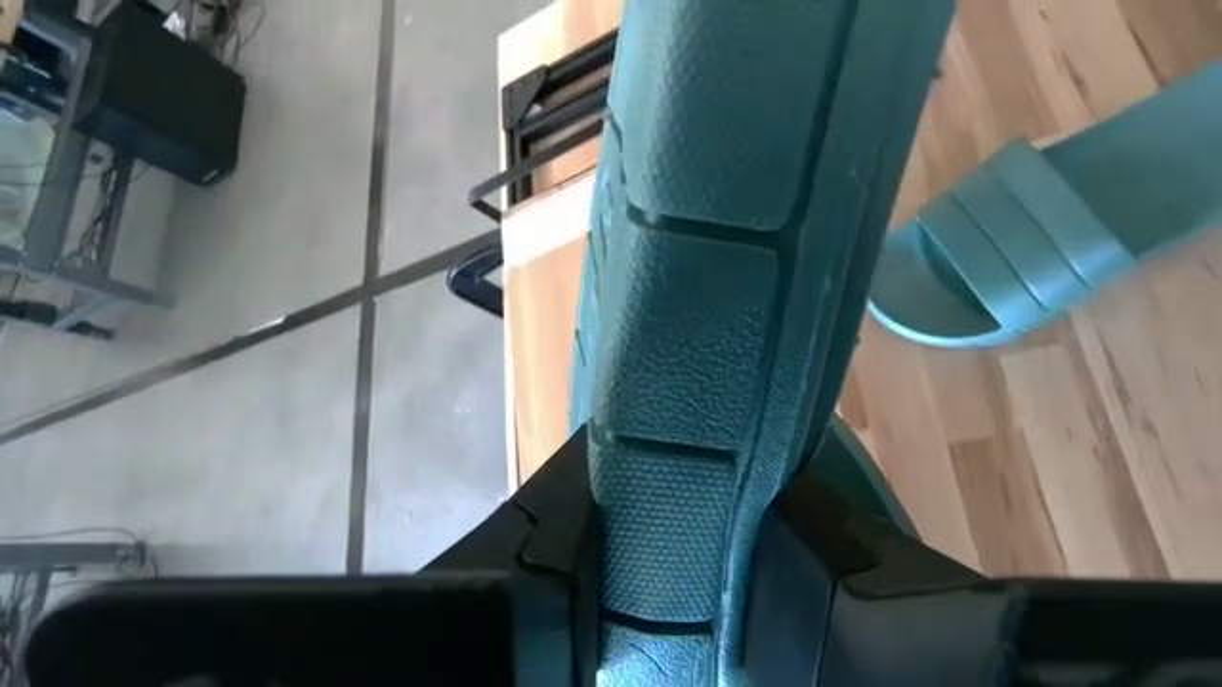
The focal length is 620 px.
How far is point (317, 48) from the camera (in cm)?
297.2
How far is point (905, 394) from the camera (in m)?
0.425
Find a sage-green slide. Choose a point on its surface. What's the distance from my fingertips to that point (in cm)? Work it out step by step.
Where the fingertips would meet: pixel (672, 456), depth: about 11.0 cm
Sage-green slide: pixel (1066, 210), depth: about 34.7 cm
Forward = object depth - fingertip depth = 34.7 - 11.0 = 23.7 cm
Right of the fingertips: about 24.6 cm
Down from the fingertips: about -9.7 cm
Total distance = sqrt(forward^2 + right^2 + down^2) = sqrt(23.7^2 + 24.6^2 + (-9.7)^2) = 35.5 cm
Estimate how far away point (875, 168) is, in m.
0.066
